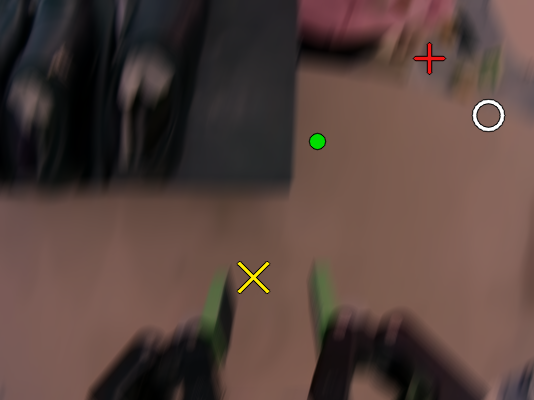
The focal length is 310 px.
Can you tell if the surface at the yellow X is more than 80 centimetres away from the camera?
no
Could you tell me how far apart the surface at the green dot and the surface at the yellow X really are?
around 21.1 centimetres
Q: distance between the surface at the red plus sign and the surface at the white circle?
around 129.8 centimetres
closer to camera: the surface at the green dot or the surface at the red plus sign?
the surface at the green dot
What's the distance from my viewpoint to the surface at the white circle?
around 51.0 centimetres
